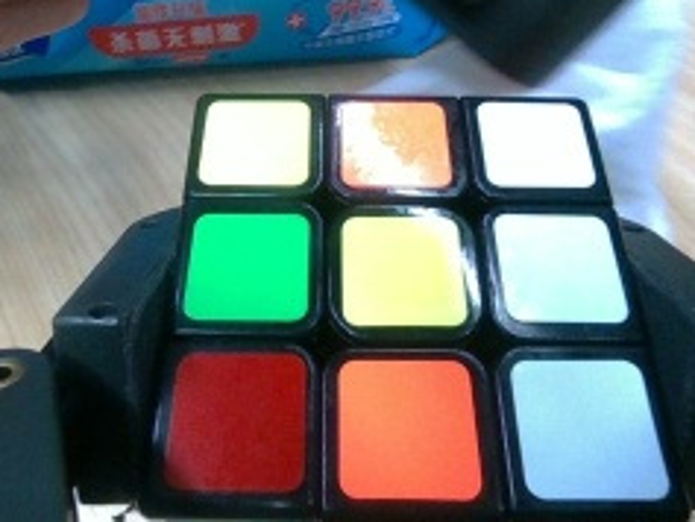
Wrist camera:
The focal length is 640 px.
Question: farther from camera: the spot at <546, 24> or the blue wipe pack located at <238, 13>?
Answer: blue wipe pack located at <238, 13>

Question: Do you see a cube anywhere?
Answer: Yep

